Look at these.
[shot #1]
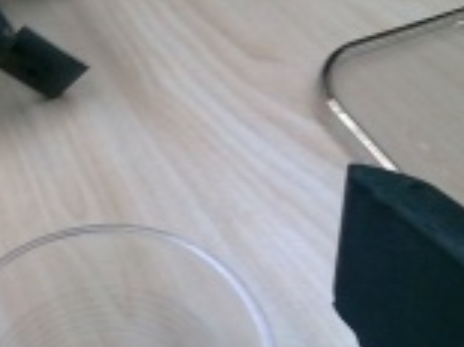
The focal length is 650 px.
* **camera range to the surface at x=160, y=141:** 0.301 meters
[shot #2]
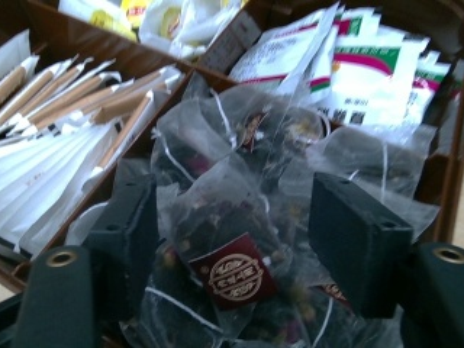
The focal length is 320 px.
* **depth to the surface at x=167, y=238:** 0.117 meters
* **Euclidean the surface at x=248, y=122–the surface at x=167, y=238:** 0.065 meters
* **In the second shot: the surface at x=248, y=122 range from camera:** 0.147 meters
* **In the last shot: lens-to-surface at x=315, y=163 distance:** 0.141 meters
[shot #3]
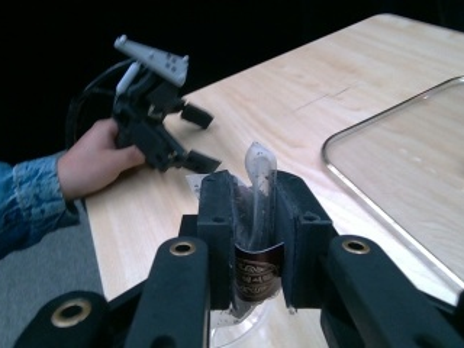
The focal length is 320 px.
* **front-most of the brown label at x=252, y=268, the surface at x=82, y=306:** the surface at x=82, y=306
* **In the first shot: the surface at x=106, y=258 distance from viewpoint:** 0.158 meters
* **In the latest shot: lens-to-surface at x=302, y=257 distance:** 0.079 meters
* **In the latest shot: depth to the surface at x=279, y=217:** 0.095 meters
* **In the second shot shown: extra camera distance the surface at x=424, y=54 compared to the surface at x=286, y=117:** 0.056 meters
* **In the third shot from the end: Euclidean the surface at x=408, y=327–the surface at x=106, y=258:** 0.086 meters
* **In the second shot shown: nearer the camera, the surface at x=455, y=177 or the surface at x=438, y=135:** the surface at x=455, y=177
